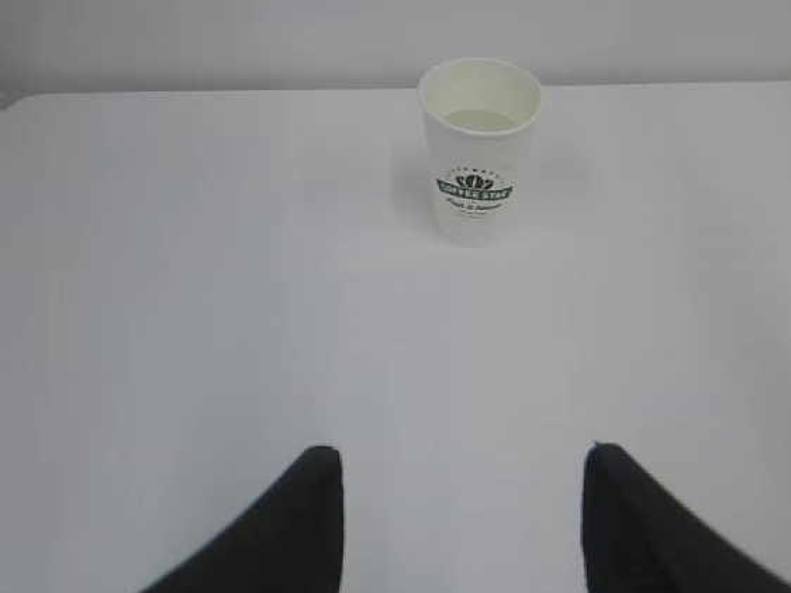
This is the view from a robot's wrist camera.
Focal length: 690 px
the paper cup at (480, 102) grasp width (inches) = 2.7
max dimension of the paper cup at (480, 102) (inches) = 5.0
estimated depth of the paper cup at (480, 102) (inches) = 20.3
